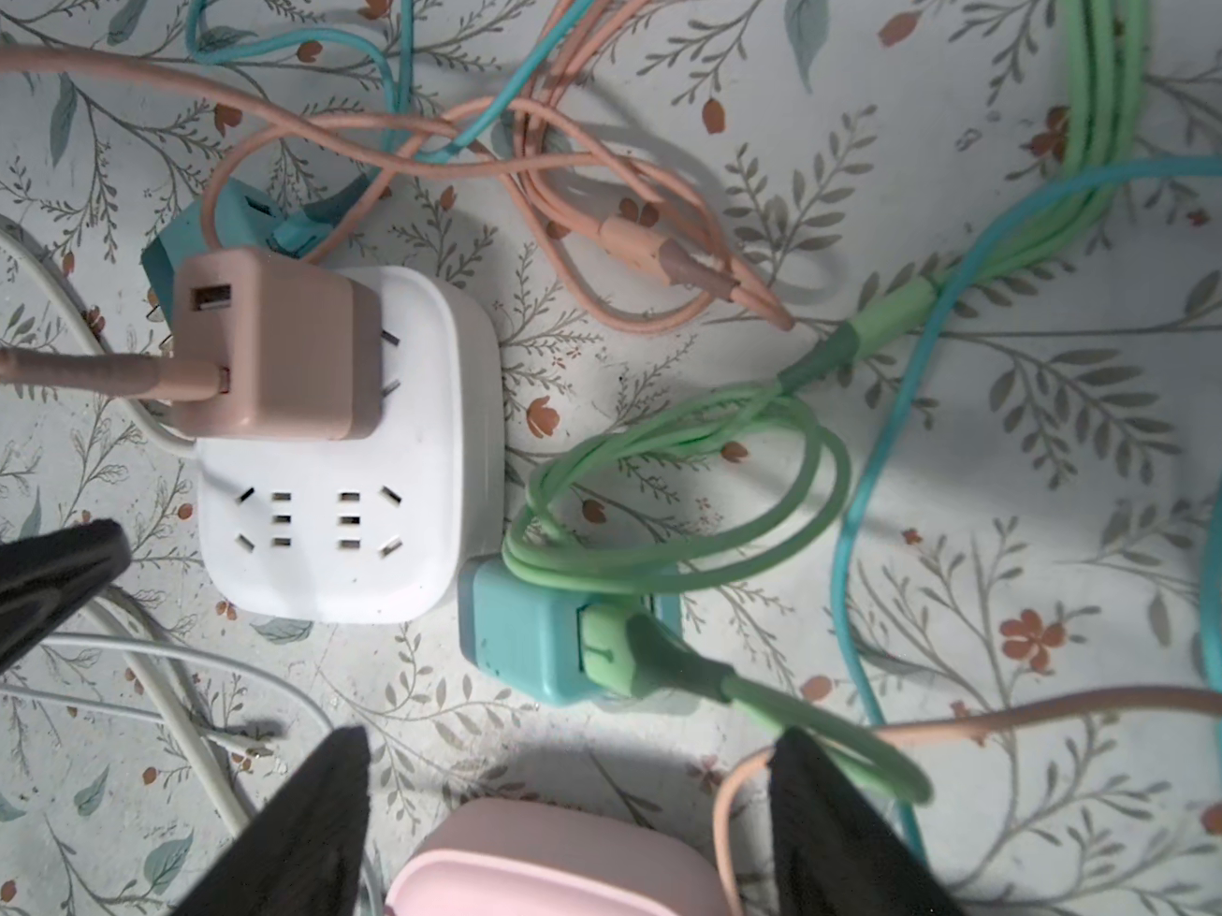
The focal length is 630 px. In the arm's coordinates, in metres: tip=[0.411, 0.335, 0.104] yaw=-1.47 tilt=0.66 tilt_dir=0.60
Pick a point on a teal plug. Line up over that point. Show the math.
Teal plug: at (517, 621)
Where the gripper would land: (620, 693)
Offset right in the image: about -0.025 m
Offset up in the image: about 0.010 m
Image right, in the arm's axes = (cos(yaw), sin(yaw)) = (cos(-1.47), sin(-1.47)) = (0.101, -0.995)
Image up, in the arm's axes = (-sin(yaw), cos(yaw)) = (0.995, 0.101)
Move = offset right * image right + offset up * image up = -0.025 * (0.101, -0.995) + 0.010 * (0.995, 0.101) = (0.007, 0.026) m
New position = tip + move = (0.411, 0.335) + (0.007, 0.026) = (0.418, 0.361) m
Length of the move = sqrt(0.007^2 + 0.026^2) = 0.027 m
Lined up before moving (within 0.02 m)? 0.027 >= 0.02, so no
